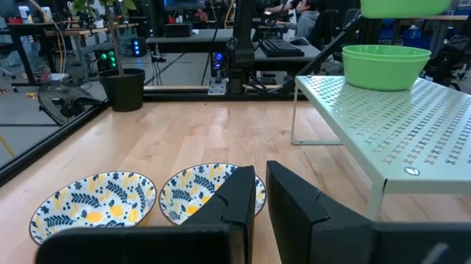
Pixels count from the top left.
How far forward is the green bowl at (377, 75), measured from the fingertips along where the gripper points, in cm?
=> 26.2 cm from the fingertips.
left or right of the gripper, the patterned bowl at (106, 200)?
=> The patterned bowl at (106, 200)? left.
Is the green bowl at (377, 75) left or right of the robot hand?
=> Hmm, right.
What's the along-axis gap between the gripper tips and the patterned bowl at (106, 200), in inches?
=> About 6.7 in, forward only.
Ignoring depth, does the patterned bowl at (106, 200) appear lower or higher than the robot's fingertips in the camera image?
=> In the camera image, the patterned bowl at (106, 200) appears lower than the robot's fingertips.
